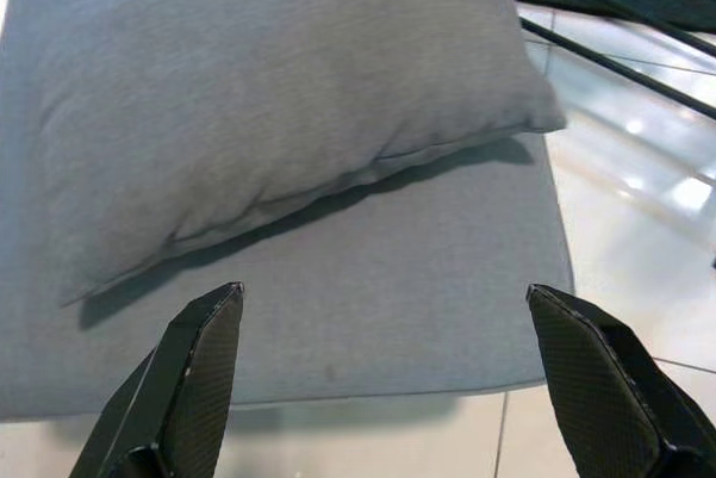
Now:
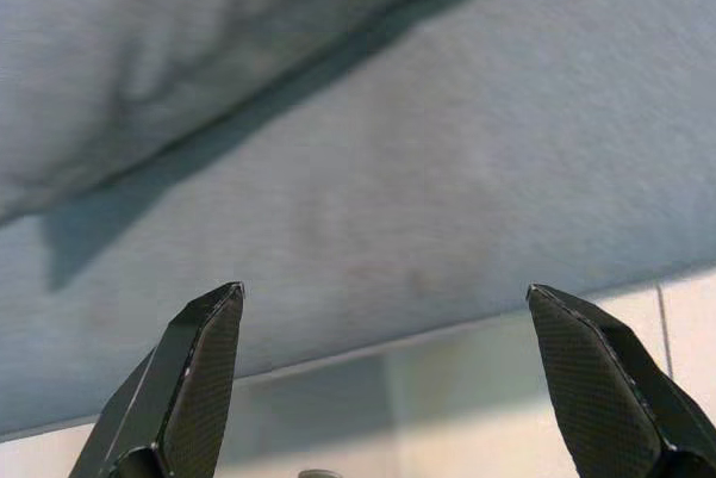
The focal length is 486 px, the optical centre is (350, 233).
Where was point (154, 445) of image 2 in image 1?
on the gripper
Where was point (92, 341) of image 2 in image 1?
[105, 369]
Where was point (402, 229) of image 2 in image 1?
[328, 336]
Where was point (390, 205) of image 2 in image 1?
[324, 319]
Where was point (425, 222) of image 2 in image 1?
[344, 335]
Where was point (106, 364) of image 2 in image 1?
[113, 387]
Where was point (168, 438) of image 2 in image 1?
on the gripper
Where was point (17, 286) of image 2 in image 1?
[54, 318]
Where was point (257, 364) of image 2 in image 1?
hidden
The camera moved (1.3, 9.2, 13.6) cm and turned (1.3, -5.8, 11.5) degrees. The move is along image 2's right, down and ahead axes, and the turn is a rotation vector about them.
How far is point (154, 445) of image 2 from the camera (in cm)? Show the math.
In image 1: it moves with the camera, so can't triangulate
Depth ≈ 6.8 cm
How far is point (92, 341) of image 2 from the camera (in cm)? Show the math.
In image 1: (105, 369)
Lens distortion: small
With the camera's turn undone = (105, 369) rotated by (-1.3, 5.8, -11.5) degrees = (193, 415)
Parallax in x = 193 − 92 = 101 px
Pixels from centre = 193 − 350 = -157 px
Depth = (focal length × move right − pixels from centre × move ahead) ÷ parallax = (486 × 1.3 − (-157) × 13.6) ÷ 101 = (631.8 − (-2135.2)) ÷ 101 = 2767 ÷ 101 = 27.4 cm
